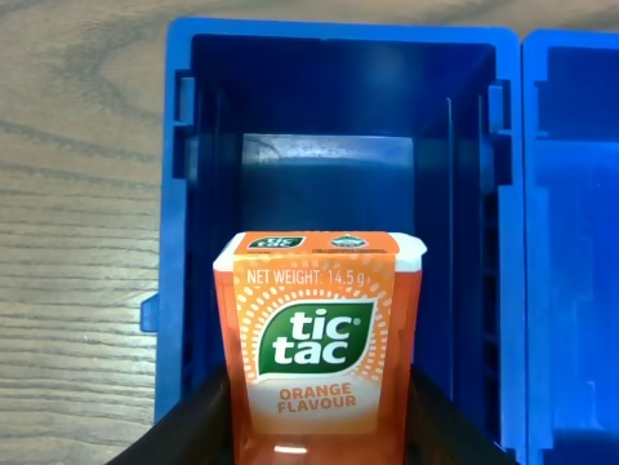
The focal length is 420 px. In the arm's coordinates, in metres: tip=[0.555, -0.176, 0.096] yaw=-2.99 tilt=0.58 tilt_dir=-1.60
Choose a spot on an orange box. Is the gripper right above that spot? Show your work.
Orange box: pixel (323, 339)
Going straight down, the gripper lands at: (311, 388)
Gap right in the picture ≈ 0.000 m
Gap up in the picture ≈ 0.015 m
Picture right, in the arm's axes = (cos(yaw), sin(yaw)) = (cos(-2.99), sin(-2.99)) = (-0.989, -0.151)
Picture up, in the arm's axes = (-sin(yaw), cos(yaw)) = (0.151, -0.989)
Move = gap right × picture right + gap up × picture up = 0.000 × (-0.989, -0.151) + 0.015 × (0.151, -0.989) = (0.002, -0.015) m
Target = tip + move = (0.555, -0.176) + (0.002, -0.015) = (0.557, -0.191) m
Distance to move = √(0.002² + (-0.015)²) = 0.015 m
Lined up (within 0.02 m)? 0.015 < 0.02, so yes
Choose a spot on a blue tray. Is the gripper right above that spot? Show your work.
Blue tray: pixel (172, 233)
Going straight down, the gripper lands at: (311, 388)
Gap right in the picture ≈ -0.037 m
Gap up in the picture ≈ 0.037 m
Picture right, in the arm's axes = (cos(yaw), sin(yaw)) = (cos(-2.99), sin(-2.99)) = (-0.989, -0.151)
Picture up, in the arm's axes = (-sin(yaw), cos(yaw)) = (0.151, -0.989)
Move = gap right × picture right + gap up × picture up = -0.037 × (-0.989, -0.151) + 0.037 × (0.151, -0.989) = (0.042, -0.031) m
Target = tip + move = (0.555, -0.176) + (0.042, -0.031) = (0.597, -0.207) m
Distance to move = √(0.042² + (-0.031)²) = 0.052 m
Lined up (within 0.02 m)? 0.052 ≥ 0.02, so no
